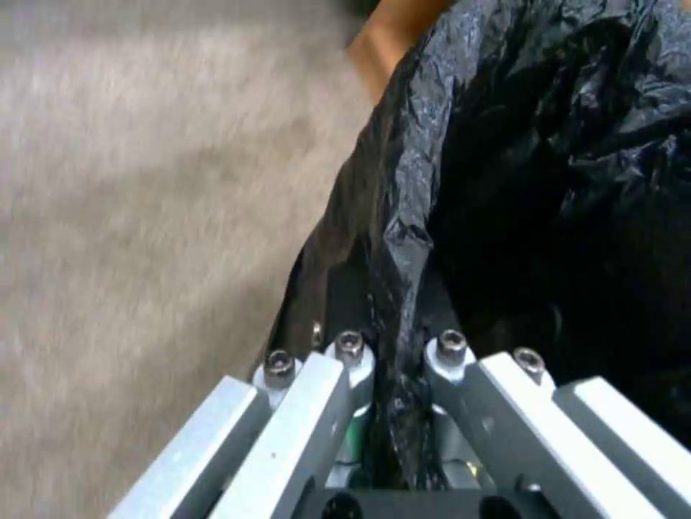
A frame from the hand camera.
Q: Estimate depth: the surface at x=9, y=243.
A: 297 mm
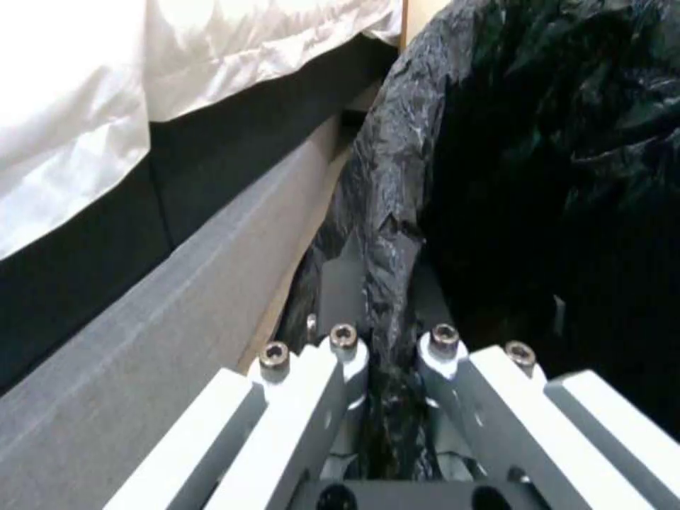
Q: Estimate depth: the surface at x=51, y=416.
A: 296 mm
